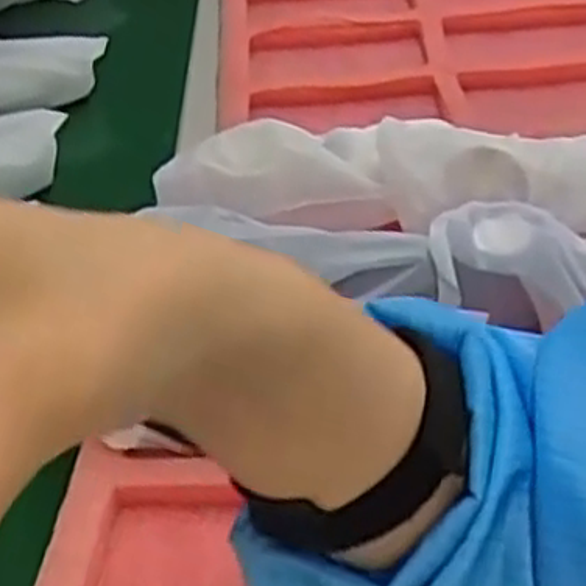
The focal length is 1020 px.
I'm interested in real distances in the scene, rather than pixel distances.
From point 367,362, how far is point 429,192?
264mm

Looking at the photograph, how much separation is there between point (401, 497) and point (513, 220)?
0.782 ft

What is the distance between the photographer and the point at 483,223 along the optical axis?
1.699 ft

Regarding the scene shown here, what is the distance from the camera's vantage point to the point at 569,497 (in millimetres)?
299

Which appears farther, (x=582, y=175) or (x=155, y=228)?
(x=582, y=175)

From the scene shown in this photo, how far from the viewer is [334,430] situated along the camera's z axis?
0.291m

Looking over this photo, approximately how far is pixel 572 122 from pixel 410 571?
1.531 ft

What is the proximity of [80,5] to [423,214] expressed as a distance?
0.513 m

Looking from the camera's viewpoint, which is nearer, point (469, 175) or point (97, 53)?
point (469, 175)

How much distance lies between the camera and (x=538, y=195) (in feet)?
1.805

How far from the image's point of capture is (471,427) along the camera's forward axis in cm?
31.8

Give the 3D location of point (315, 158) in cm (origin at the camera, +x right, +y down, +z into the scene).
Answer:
(1.3, -7.9, 59.0)

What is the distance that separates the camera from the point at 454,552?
0.310 metres

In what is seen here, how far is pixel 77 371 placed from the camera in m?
0.212

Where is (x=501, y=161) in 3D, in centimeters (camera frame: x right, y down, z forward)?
(11.3, -7.2, 55.1)

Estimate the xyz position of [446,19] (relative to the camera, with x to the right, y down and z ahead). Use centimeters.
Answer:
(12.2, -21.8, 80.5)

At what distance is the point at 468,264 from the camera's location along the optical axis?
0.501 metres

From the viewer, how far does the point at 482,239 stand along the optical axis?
50.7cm

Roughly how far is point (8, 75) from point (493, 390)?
53.1 cm

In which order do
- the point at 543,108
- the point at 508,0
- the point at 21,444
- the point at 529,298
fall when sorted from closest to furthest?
1. the point at 21,444
2. the point at 529,298
3. the point at 543,108
4. the point at 508,0

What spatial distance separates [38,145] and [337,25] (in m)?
0.273

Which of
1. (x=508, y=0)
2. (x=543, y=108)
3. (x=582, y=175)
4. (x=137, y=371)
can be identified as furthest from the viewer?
(x=508, y=0)

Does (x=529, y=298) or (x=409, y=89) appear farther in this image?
(x=409, y=89)
